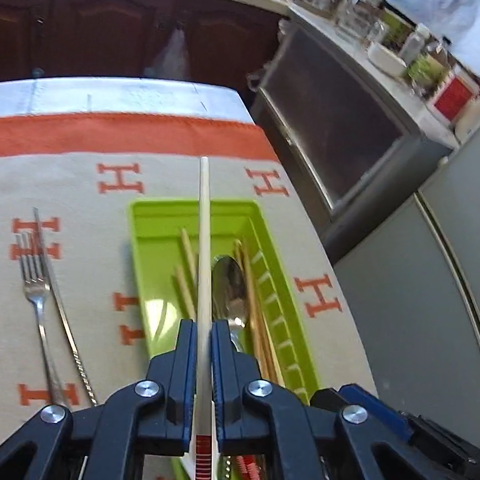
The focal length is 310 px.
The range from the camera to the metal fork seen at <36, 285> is 8.8 inches.
